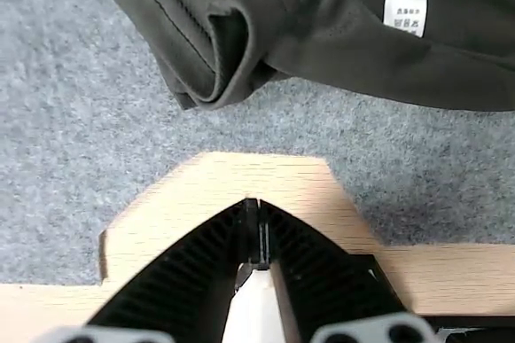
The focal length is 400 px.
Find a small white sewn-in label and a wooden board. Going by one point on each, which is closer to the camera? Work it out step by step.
Small white sewn-in label: at (404, 7), depth ≈ 16.4 cm
Wooden board: at (440, 279), depth ≈ 22.5 cm
Compare the depths: 16.4 < 22.5
Closer: small white sewn-in label
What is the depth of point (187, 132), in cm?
18.4
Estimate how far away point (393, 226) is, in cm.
21.0
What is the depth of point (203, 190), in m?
0.198
